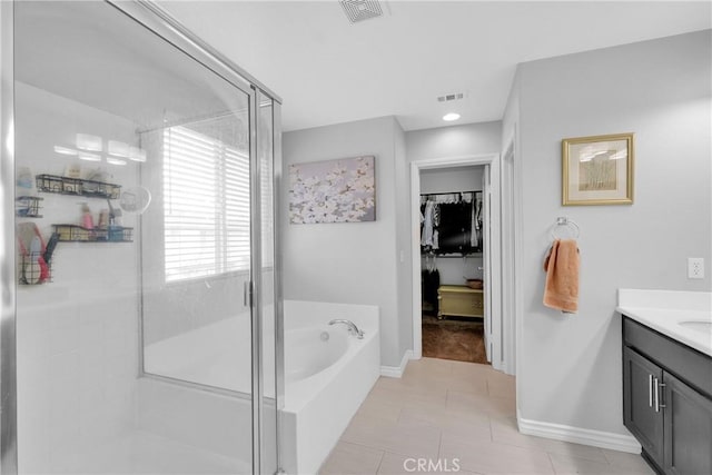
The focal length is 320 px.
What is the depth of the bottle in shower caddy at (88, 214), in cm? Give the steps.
Endpoints: (86, 203), (87, 228)
True span ≈ 9.3 cm
Apparent span = √((87 - 86)² + (228 - 203)²) = 25 px
Distance from the camera = focal length × true span / apparent span = 320 × 9.3 / 25 = 119.0 cm
